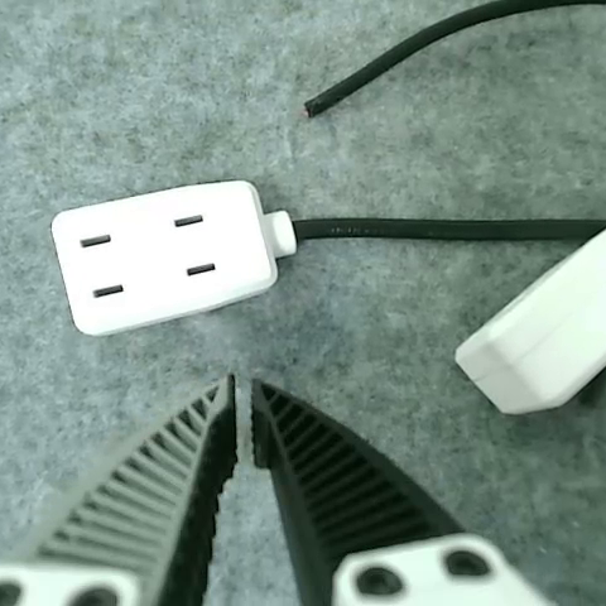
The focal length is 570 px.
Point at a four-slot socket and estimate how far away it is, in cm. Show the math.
Pixel: (166, 256)
Edges: (63, 278), (292, 225)
Size in the image = sqrt((292 - 63)**2 + (278 - 225)**2) = 235 px
Actual size ~ 5.6 cm
Distance = focal length * actual size / size in the image = 570 * 5.6 / 235 = 13.6 cm
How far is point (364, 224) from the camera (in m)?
0.152
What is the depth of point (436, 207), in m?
0.154
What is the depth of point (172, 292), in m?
0.134
